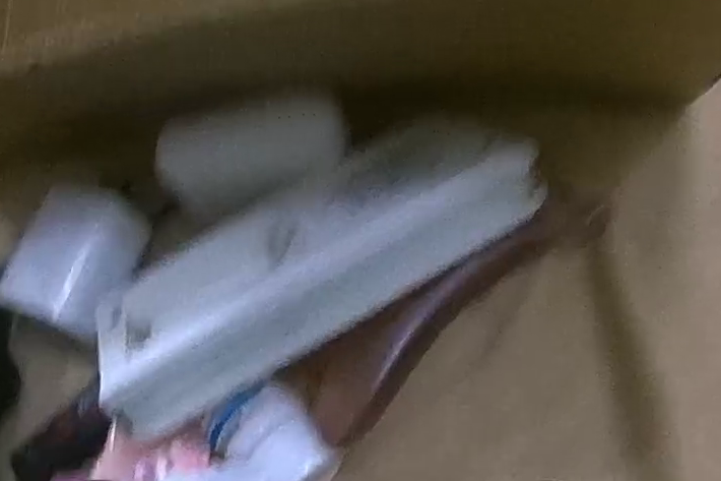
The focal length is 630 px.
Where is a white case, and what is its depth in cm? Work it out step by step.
Pixel: (293, 272)
Edge pixels: (100, 388), (510, 140)
Size in the image = √((510 − 100)² + (388 − 140)²) = 479 px
True size ≈ 12.0 cm
Distance from the camera = focal length × true size / size in the image = 630 × 12.0 / 479 = 15.8 cm
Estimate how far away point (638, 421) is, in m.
0.147
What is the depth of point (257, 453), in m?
0.159
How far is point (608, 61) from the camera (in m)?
0.131
